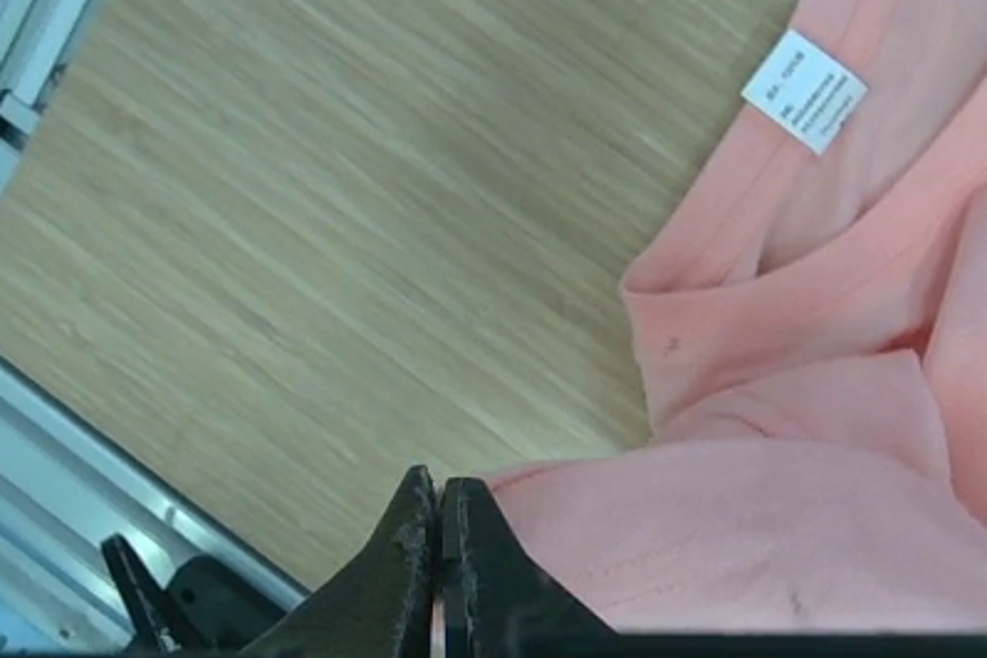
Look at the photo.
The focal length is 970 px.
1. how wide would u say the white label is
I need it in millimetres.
about 33 millimetres
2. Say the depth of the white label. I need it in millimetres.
about 309 millimetres
